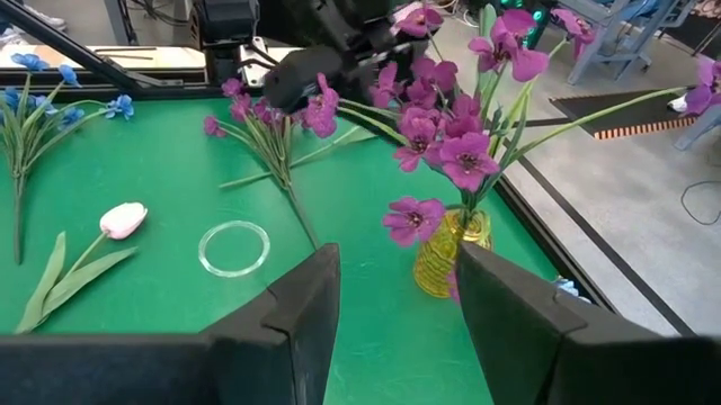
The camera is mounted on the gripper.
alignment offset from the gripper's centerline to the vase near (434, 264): 6.6 cm right and 14.1 cm down
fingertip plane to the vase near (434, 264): 23.3 cm
